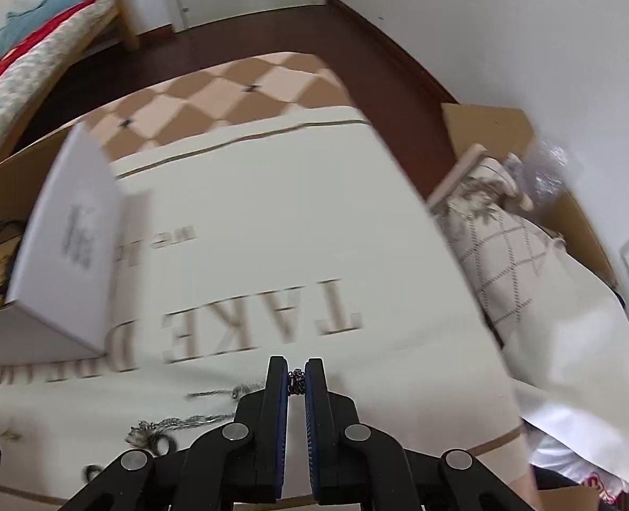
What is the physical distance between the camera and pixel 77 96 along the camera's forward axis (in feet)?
4.125

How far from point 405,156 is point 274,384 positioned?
872mm

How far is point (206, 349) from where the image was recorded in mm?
148

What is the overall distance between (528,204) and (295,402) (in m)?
0.585

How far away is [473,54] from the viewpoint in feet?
2.311

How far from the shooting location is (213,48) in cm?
132.0

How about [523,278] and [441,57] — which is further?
[441,57]

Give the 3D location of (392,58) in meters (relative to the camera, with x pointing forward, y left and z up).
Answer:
(1.170, -0.333, 0.826)

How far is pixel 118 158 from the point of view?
0.749 feet

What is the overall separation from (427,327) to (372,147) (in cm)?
13.0

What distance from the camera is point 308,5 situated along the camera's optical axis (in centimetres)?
162.7

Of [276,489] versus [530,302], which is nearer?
[276,489]

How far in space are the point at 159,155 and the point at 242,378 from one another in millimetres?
180

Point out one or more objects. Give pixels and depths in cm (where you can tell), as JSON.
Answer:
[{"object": "silver chain necklace", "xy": [191, 422]}, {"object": "box", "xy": [32, 294], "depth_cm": 9.6}, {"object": "checked bag", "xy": [500, 241], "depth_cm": 45.5}]

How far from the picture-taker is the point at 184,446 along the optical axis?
0.403 ft

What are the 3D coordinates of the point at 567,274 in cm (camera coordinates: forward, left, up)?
(43.6, -43.0, -2.1)

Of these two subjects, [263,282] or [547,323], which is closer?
[263,282]

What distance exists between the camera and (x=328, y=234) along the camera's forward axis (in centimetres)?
18.0
